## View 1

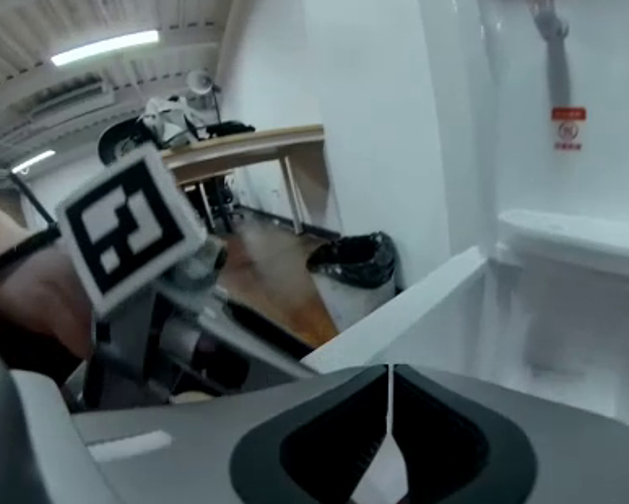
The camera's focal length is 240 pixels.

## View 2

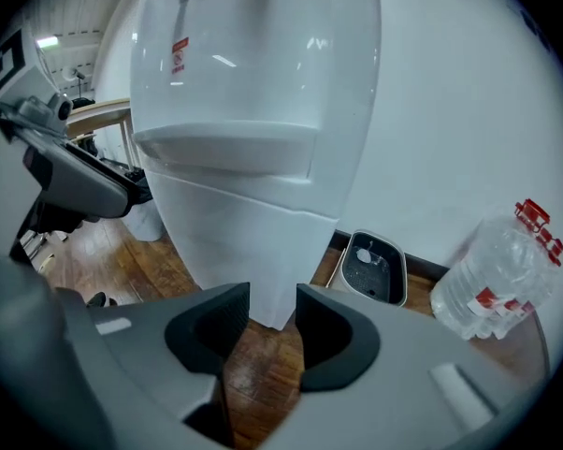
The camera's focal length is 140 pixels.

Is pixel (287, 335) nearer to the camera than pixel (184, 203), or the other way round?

Between pixel (184, 203) and pixel (287, 335), the one closer to the camera is pixel (184, 203).

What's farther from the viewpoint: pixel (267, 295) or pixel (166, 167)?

Given pixel (267, 295) and pixel (166, 167), the farther one from the lens is pixel (267, 295).

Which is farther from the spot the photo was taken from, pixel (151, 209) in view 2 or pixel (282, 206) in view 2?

Comparing pixel (282, 206) in view 2 and pixel (151, 209) in view 2, the more distant object is pixel (151, 209) in view 2.

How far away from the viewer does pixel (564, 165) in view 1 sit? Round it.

Relative to the camera, pixel (564, 165) in view 1 sits at a depth of 14cm.

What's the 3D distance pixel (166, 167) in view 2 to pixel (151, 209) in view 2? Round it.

The real-world distance between pixel (166, 167) in view 2 and pixel (151, 209) in view 2 is approximately 52cm.

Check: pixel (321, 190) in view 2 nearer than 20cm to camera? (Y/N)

Y

